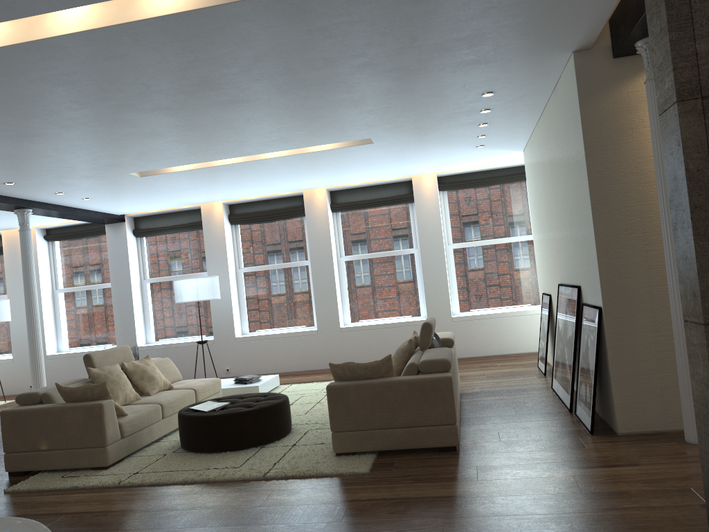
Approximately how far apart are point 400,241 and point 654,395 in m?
6.09

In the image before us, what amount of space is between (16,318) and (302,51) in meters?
9.45

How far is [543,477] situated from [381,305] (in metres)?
6.54

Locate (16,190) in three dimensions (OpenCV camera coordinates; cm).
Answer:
(-427, -96, 776)

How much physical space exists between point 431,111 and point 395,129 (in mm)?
639

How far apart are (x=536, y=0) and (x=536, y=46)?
0.85 m

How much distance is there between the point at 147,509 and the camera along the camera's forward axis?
163 inches

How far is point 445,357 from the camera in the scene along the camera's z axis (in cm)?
504

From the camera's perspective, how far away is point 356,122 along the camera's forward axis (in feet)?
20.5

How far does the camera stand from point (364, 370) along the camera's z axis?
16.1 feet

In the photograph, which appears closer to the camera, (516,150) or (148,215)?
(516,150)

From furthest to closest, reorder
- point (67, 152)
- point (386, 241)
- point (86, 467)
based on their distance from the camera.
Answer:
point (386, 241) > point (67, 152) > point (86, 467)

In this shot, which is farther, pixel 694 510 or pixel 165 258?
pixel 165 258

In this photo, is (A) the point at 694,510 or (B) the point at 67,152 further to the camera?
(B) the point at 67,152

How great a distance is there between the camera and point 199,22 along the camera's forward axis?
11.9ft

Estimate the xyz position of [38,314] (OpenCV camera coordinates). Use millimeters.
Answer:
(-4430, 674, 8606)

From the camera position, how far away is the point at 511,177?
9.95 metres

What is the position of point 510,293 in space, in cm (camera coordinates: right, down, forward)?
(256, 45, 1005)

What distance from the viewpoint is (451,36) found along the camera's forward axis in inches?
167

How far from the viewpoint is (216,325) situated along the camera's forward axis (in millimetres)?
10578

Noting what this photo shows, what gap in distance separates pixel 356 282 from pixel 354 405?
18.7 ft

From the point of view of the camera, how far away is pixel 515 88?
563cm

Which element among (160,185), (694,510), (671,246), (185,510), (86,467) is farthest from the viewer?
(160,185)
